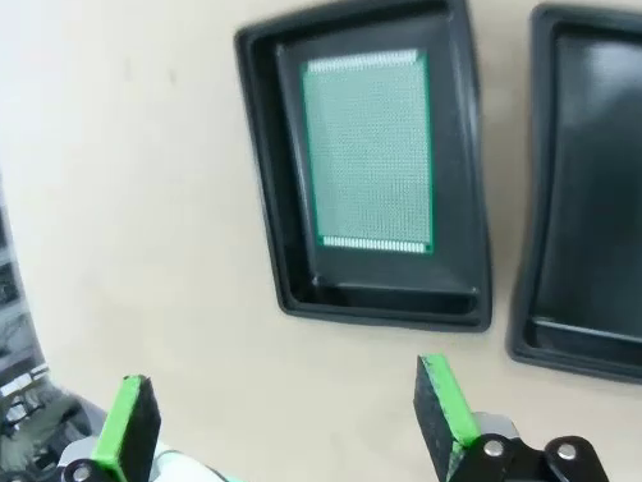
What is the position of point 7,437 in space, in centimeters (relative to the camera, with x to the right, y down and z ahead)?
(-168.6, 104.9, 192.3)

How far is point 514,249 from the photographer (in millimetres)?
250

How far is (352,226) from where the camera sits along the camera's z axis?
0.295m

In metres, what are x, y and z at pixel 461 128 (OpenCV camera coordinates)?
(0.078, -0.063, 0.244)

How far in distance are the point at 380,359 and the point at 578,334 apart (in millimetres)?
137

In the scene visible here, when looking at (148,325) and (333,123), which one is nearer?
(333,123)

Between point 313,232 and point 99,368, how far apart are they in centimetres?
38.2

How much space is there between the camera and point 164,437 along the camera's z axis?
0.493 m

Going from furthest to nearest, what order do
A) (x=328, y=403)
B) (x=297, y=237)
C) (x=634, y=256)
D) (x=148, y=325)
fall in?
(x=148, y=325) > (x=328, y=403) > (x=297, y=237) > (x=634, y=256)

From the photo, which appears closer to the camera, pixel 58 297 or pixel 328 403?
pixel 328 403

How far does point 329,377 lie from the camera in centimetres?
34.4

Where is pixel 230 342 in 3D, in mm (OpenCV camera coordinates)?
(-77, 86, 383)

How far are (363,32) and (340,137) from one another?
0.217 ft

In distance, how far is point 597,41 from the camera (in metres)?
0.193

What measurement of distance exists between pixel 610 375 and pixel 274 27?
27.2cm

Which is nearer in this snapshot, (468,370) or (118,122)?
(468,370)

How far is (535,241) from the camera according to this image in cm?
21.9

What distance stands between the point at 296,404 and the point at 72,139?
13.14 inches

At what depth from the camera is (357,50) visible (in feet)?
0.846

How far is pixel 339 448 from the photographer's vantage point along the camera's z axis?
14.28 inches

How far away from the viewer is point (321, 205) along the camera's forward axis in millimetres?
301

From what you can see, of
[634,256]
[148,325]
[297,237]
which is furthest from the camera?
[148,325]

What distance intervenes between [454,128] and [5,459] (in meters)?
2.731
